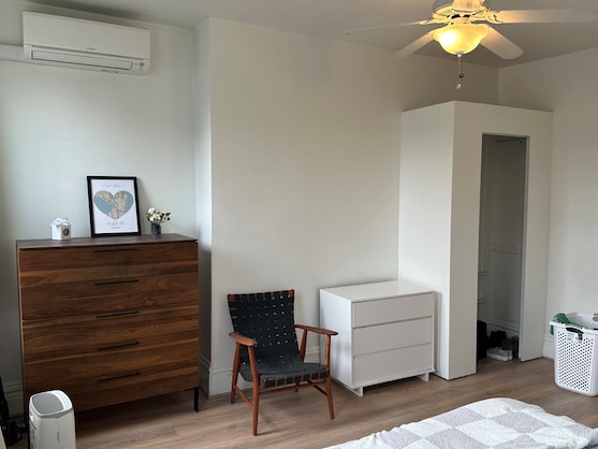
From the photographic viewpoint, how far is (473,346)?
410cm

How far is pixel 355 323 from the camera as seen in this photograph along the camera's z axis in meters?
3.63

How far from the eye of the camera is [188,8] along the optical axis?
3.26 meters

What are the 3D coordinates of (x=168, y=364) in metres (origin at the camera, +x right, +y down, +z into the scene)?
(-0.83, 0.89, 3.22)

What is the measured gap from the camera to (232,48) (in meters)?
3.54

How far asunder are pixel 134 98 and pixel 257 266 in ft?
4.81

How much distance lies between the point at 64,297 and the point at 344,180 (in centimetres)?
221

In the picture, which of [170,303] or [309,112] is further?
[309,112]

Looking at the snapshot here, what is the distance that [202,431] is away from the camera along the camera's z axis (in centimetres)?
311

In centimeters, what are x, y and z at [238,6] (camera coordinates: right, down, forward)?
(-38, -138, 323)

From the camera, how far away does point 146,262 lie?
310cm

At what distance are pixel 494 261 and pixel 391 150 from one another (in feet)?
5.63

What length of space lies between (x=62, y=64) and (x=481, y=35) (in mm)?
2519

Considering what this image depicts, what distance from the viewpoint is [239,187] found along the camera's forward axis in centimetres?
364

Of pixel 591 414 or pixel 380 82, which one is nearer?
pixel 591 414

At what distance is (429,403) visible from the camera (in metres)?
3.54

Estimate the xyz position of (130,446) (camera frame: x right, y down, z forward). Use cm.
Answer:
(-97, 127, 292)

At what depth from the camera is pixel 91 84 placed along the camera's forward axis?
3.40 metres

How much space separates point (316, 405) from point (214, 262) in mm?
1213

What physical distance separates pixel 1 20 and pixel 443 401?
381cm

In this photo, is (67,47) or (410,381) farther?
(410,381)
